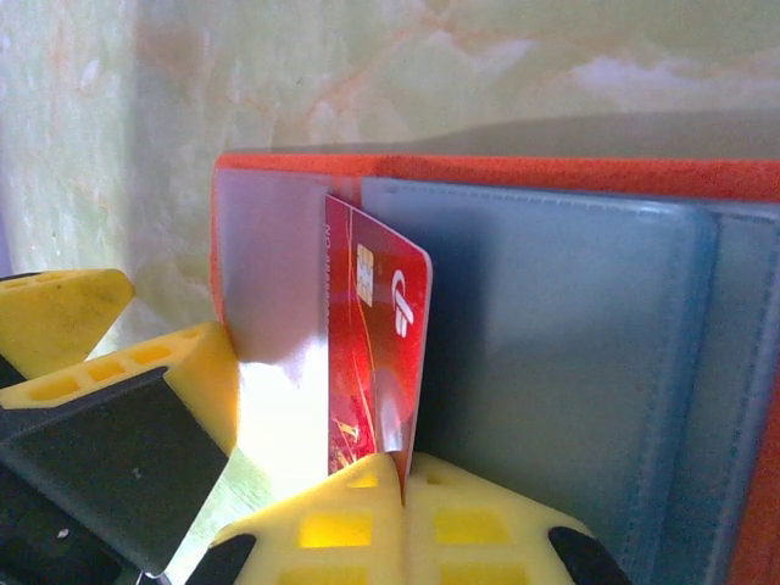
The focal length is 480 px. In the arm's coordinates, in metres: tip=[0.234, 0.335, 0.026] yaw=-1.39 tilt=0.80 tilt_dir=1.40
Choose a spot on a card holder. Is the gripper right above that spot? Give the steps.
Card holder: at (569, 301)
Where the gripper would land: (448, 450)
Error right in the picture ≈ 0.030 m
Error up in the picture ≈ 0.038 m
Picture right, in the arm's axes = (cos(yaw), sin(yaw)) = (cos(-1.39), sin(-1.39)) = (0.180, -0.984)
Picture up, in the arm's axes = (-sin(yaw), cos(yaw)) = (0.984, 0.180)
Move = error right * picture right + error up * picture up = 0.030 * (0.180, -0.984) + 0.038 * (0.984, 0.180) = (0.043, -0.023) m
Goal = tip + move = (0.234, 0.335) + (0.043, -0.023) = (0.277, 0.312) m
Distance to move = sqrt(0.043^2 + (-0.023)^2) = 0.049 m
Lined up (within 0.02 m)? 0.049 >= 0.02, so no
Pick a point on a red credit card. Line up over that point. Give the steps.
Red credit card: at (378, 271)
Where the gripper would land: (448, 450)
Error right in the picture ≈ -0.007 m
Error up in the picture ≈ 0.041 m
Picture right, in the arm's axes = (cos(yaw), sin(yaw)) = (cos(-1.39), sin(-1.39)) = (0.180, -0.984)
Picture up, in the arm's axes = (-sin(yaw), cos(yaw)) = (0.984, 0.180)
Move = error right * picture right + error up * picture up = -0.007 * (0.180, -0.984) + 0.041 * (0.984, 0.180) = (0.039, 0.014) m
Goal = tip + move = (0.234, 0.335) + (0.039, 0.014) = (0.273, 0.349) m
Distance to move = sqrt(0.039^2 + 0.014^2) = 0.041 m
Lined up already (within 0.02 m)? 0.041 >= 0.02, so no
